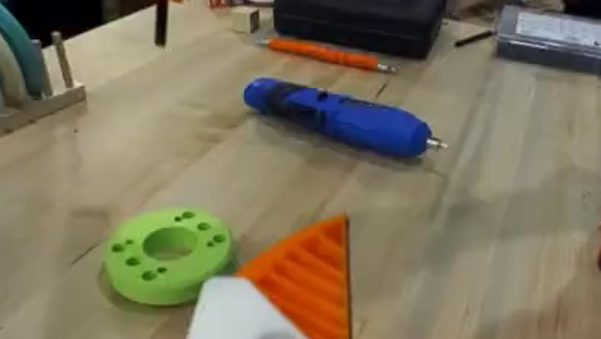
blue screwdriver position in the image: (340, 116)
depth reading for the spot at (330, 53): 76.1 cm.
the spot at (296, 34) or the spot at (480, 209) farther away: The spot at (296, 34).
